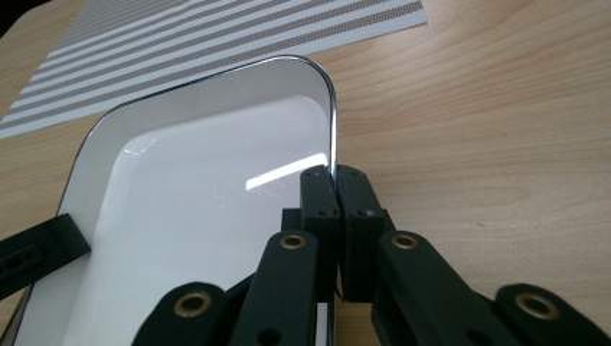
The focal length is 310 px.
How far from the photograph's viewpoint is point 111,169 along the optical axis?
18.5cm

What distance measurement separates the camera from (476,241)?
130 millimetres

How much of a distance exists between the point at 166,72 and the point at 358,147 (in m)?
0.21

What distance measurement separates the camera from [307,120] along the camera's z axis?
0.535 ft

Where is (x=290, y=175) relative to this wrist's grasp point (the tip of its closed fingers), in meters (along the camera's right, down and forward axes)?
(-0.016, -0.005, 0.039)

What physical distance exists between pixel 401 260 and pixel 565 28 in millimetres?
190

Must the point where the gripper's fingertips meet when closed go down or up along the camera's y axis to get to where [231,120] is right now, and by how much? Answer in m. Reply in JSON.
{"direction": "up", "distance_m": 0.037}

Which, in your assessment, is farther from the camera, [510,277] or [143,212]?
[143,212]

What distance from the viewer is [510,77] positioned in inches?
6.52

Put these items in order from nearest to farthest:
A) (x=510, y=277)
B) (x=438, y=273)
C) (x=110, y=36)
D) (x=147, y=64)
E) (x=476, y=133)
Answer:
(x=438, y=273) → (x=510, y=277) → (x=476, y=133) → (x=147, y=64) → (x=110, y=36)

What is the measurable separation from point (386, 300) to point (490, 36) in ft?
0.60

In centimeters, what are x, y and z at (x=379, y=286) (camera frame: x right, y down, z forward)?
(1.7, 2.6, 7.2)

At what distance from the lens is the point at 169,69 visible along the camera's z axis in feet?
0.94

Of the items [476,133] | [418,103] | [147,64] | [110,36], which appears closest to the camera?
[476,133]

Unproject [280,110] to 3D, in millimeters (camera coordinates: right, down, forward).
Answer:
(-13, -34, 171)

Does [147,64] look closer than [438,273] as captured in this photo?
No

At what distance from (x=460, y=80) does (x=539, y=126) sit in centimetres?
4.8

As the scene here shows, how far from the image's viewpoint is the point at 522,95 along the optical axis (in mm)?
158

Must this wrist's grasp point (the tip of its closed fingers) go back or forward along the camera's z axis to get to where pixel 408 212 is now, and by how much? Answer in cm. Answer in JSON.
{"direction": "forward", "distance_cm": 3.4}

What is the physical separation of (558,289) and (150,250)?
18.1 centimetres

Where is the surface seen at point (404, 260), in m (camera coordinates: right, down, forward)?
(0.020, 0.018, 0.064)

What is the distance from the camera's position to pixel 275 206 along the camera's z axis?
14.4 centimetres

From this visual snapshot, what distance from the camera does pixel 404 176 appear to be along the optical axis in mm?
157

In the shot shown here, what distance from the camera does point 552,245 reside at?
121 mm

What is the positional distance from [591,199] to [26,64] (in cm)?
59.5

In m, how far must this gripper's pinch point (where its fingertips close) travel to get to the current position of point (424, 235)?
0.06
